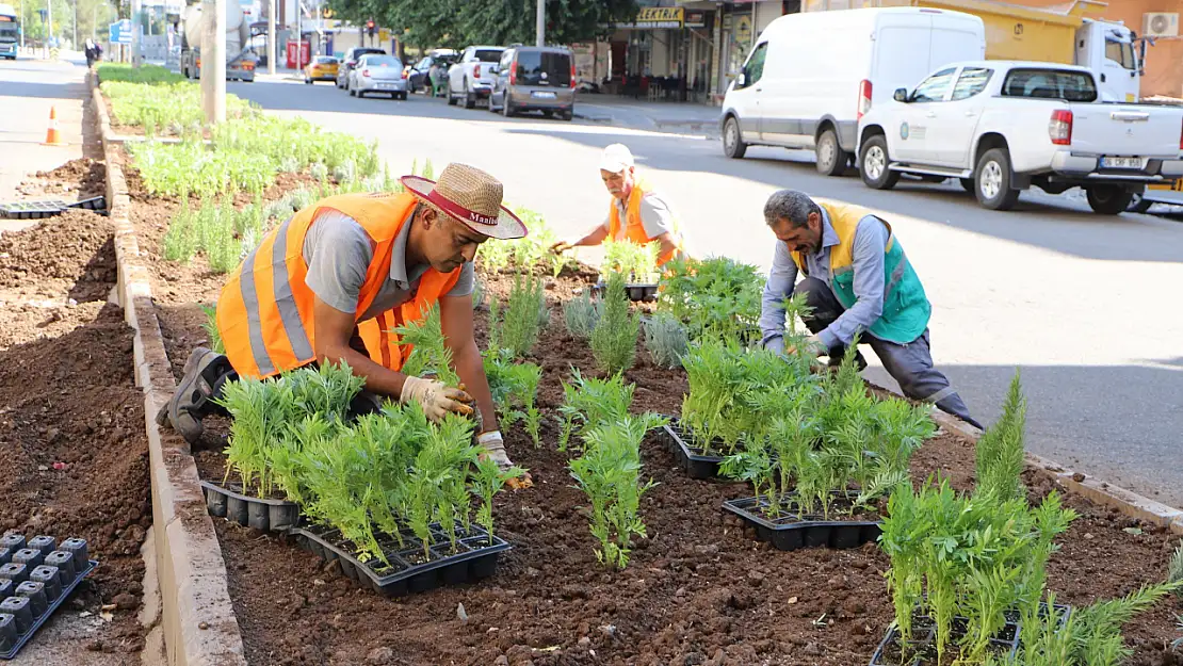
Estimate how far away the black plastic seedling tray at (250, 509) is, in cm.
378.5
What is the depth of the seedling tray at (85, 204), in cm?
1150.0
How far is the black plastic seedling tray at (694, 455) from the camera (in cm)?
443.4
